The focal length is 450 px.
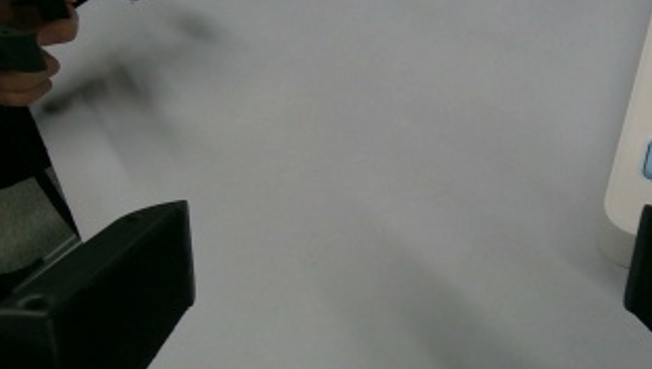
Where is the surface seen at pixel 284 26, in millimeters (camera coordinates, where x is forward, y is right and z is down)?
(345, -31, -120)

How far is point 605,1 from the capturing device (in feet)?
0.778

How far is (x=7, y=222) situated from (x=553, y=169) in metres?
1.808

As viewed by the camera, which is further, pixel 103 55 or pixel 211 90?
pixel 103 55

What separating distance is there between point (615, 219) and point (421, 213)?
0.083 m

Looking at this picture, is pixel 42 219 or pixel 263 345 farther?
pixel 42 219

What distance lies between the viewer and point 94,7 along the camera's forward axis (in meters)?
0.507

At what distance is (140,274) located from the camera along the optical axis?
77 mm

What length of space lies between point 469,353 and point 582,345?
40 millimetres

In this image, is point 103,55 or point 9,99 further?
point 103,55

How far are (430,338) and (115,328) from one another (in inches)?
5.37

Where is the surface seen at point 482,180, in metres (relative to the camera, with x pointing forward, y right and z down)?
(0.207, 0.073, -0.002)

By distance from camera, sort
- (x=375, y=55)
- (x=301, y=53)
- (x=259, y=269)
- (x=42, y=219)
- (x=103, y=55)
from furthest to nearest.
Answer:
(x=42, y=219)
(x=103, y=55)
(x=301, y=53)
(x=375, y=55)
(x=259, y=269)

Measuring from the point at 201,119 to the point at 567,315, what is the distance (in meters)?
0.253

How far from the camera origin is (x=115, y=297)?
2.78 inches

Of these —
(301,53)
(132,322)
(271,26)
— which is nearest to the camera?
(132,322)

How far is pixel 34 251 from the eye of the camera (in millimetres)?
1445

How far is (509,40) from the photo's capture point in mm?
248

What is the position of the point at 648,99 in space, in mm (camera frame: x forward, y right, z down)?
(165, 125, -33)

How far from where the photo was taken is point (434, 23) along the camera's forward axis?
28.1cm

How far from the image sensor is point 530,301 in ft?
0.559

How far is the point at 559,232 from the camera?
0.589ft

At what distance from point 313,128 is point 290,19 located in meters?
0.120
